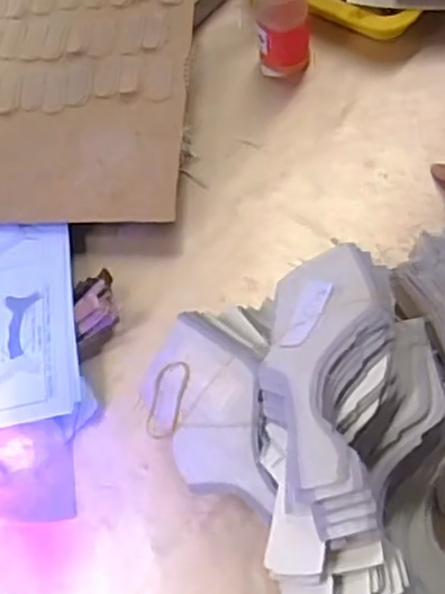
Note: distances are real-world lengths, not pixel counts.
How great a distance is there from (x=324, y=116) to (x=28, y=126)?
27.4 centimetres

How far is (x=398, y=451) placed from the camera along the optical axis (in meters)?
0.45

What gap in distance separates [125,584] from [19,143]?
37.1cm

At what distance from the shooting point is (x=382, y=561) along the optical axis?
1.330ft

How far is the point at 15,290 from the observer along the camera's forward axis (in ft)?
1.94

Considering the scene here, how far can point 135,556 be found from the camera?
1.749ft

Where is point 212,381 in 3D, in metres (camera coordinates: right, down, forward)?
(-0.007, 0.054, 0.494)

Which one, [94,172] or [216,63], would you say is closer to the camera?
[94,172]

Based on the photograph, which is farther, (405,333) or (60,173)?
(60,173)

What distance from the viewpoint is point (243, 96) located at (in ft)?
2.24

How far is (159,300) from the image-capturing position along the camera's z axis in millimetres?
602

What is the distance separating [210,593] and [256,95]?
16.73 inches

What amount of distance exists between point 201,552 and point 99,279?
216 millimetres

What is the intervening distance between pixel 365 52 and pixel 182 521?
0.45m

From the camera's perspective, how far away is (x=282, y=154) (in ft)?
2.08

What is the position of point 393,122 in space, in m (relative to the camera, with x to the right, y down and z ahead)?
(0.157, -0.160, 0.639)

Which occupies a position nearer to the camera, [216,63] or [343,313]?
[343,313]

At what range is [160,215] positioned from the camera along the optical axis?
0.59 meters

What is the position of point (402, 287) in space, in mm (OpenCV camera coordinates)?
(124, -9, 501)

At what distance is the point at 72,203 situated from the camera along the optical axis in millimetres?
613

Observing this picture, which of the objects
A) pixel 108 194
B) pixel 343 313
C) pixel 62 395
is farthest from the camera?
pixel 108 194

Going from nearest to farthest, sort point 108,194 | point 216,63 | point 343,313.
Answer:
point 343,313 < point 108,194 < point 216,63

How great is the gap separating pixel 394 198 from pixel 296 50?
0.17 m
